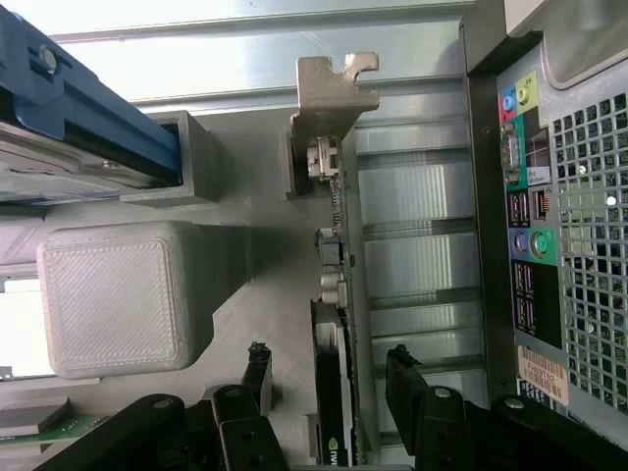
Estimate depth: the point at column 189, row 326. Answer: 7.3 cm
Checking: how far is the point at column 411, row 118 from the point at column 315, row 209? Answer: 7.5 cm
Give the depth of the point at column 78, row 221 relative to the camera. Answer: 20.5 cm
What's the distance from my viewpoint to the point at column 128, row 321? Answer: 7.0 cm
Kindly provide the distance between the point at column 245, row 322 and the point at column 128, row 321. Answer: 14.5 cm
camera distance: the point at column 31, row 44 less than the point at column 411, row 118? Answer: Yes
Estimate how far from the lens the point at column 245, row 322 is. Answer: 21.2 cm
